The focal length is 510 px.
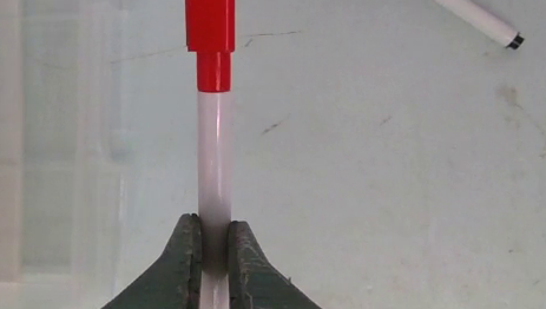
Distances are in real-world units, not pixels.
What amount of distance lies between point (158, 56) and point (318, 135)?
0.320 feet

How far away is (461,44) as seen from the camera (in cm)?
27.5

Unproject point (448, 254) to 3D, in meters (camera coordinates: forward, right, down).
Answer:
(0.268, 0.090, 0.052)

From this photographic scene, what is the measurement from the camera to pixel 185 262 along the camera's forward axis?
4.12 inches

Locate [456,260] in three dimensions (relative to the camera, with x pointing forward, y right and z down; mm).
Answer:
(268, 94, 54)

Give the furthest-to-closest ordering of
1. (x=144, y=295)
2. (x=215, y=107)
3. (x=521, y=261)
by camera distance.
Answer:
(x=521, y=261) → (x=215, y=107) → (x=144, y=295)

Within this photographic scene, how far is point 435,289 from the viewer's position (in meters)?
0.267

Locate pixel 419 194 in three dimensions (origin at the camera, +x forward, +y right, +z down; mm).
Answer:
(270, 75, 21)

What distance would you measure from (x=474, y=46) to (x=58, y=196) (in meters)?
0.237

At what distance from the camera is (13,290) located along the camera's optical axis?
0.877ft

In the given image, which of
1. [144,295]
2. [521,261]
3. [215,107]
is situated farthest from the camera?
[521,261]

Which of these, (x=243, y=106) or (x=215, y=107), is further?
(x=243, y=106)

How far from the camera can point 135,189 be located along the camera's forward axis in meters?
0.271

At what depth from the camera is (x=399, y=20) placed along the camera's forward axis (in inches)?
10.88

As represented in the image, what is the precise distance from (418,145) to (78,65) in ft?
0.621

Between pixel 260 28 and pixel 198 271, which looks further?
pixel 260 28

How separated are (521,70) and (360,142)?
0.090m

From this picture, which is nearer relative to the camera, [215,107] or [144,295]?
[144,295]

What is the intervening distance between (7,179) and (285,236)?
0.158m

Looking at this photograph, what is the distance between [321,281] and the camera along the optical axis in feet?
0.877

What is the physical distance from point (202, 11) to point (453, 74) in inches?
7.40

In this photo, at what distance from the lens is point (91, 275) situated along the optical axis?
0.268 meters

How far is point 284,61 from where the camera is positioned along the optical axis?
0.275 metres
